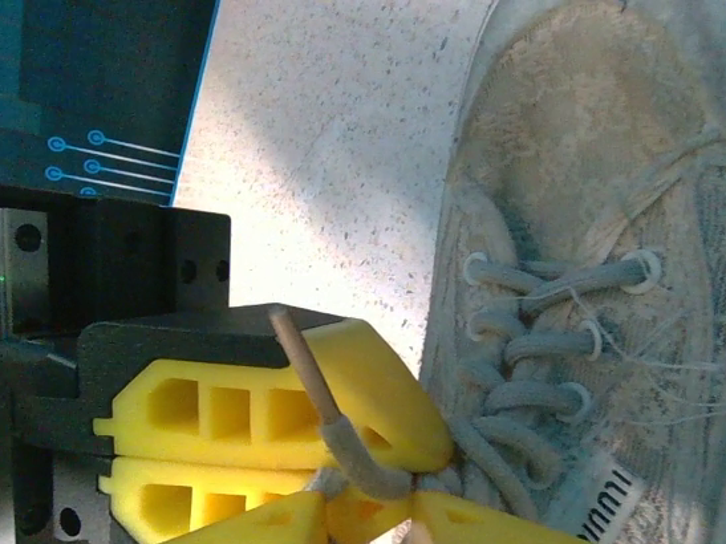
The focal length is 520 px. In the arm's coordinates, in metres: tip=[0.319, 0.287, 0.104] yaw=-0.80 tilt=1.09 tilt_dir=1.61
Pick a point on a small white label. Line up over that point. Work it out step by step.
Small white label: at (595, 500)
Going straight down, the gripper lands at: (372, 516)
Gap right in the picture ≈ 0.016 m
Gap up in the picture ≈ 0.000 m
Picture right, in the arm's axes = (cos(yaw), sin(yaw)) = (cos(-0.80), sin(-0.80)) = (0.697, -0.717)
Picture up, in the arm's axes = (-sin(yaw), cos(yaw)) = (0.717, 0.697)
Move = gap right * picture right + gap up * picture up = 0.016 * (0.697, -0.717) + 0.000 * (0.717, 0.697) = (0.011, -0.011) m
Target = tip + move = (0.319, 0.287) + (0.011, -0.011) = (0.330, 0.276) m
Length of the move = sqrt(0.011^2 + (-0.011)^2) = 0.016 m
Lined up to begin with (within 0.02 m)? 0.016 < 0.02, so yes
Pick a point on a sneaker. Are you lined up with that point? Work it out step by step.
Sneaker: at (604, 381)
Going straight down, the gripper lands at: (372, 516)
Gap right in the picture ≈ 0.020 m
Gap up in the picture ≈ 0.024 m
Picture right, in the arm's axes = (cos(yaw), sin(yaw)) = (cos(-0.80), sin(-0.80)) = (0.697, -0.717)
Picture up, in the arm's axes = (-sin(yaw), cos(yaw)) = (0.717, 0.697)
Move = gap right * picture right + gap up * picture up = 0.020 * (0.697, -0.717) + 0.024 * (0.717, 0.697) = (0.031, 0.002) m
Target = tip + move = (0.319, 0.287) + (0.031, 0.002) = (0.350, 0.289) m
Length of the move = sqrt(0.031^2 + 0.002^2) = 0.031 m
Lined up (within 0.02 m)? 0.031 >= 0.02, so no
